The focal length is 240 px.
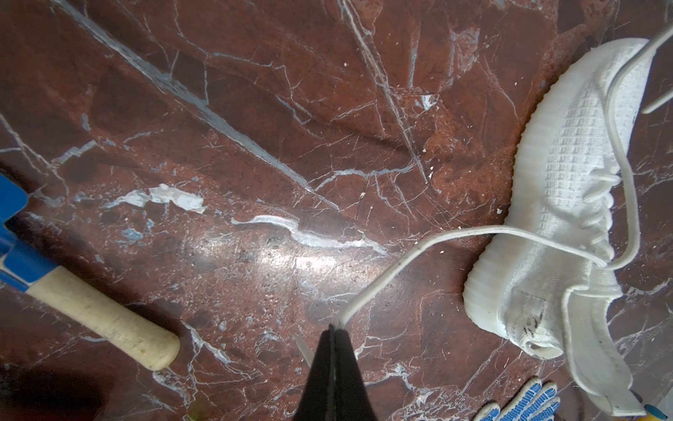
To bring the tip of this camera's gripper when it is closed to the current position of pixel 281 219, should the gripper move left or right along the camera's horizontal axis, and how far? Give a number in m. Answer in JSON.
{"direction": "left", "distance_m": 0.038}

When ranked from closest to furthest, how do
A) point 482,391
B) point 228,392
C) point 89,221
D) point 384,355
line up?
1. point 89,221
2. point 228,392
3. point 384,355
4. point 482,391

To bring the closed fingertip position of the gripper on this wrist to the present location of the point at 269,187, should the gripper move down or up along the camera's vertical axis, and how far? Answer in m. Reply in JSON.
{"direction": "up", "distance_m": 0.065}

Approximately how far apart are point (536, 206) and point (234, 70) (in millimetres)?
239

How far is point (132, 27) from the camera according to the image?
0.124 metres

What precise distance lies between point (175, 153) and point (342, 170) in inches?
4.25

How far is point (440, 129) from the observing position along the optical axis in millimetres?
183

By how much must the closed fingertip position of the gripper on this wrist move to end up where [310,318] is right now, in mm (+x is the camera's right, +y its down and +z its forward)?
(-21, 39, 114)

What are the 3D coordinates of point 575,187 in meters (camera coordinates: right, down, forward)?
(0.180, -0.016, 0.177)

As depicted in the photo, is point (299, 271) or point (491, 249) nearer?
point (299, 271)

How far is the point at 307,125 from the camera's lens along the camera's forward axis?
159 mm

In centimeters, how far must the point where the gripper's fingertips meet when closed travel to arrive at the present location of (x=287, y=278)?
10.3

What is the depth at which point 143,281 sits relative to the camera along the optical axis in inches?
6.47

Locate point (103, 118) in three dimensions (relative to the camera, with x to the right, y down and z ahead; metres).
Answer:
(-0.130, -0.048, 0.132)

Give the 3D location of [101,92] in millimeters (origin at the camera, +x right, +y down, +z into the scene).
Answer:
(-128, -60, 129)

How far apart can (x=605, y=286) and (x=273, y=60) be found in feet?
0.899

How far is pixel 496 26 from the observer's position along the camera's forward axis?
0.554 feet

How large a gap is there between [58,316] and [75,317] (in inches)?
1.34

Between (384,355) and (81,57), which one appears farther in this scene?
(384,355)

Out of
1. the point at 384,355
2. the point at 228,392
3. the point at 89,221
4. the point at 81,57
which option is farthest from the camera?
the point at 384,355

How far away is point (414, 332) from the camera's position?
244mm

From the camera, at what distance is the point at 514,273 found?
19.6 cm

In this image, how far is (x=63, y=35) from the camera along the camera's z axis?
0.119 m

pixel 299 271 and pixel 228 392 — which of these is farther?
pixel 228 392

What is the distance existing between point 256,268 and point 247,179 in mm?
65

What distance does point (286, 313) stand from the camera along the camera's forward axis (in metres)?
0.200

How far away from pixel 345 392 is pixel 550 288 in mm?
195
